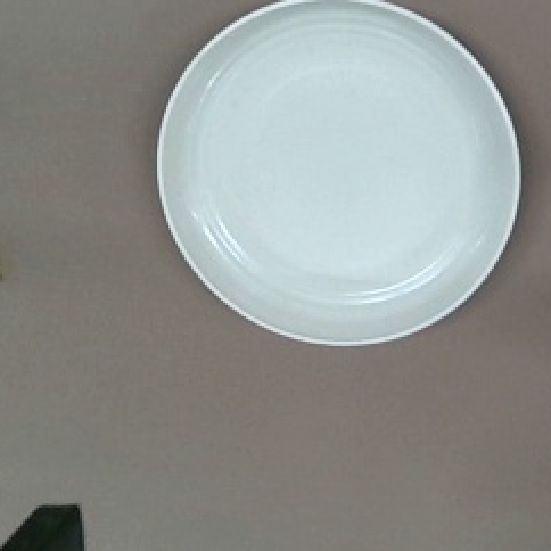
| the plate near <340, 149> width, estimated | 200mm |
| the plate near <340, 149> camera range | 499mm |
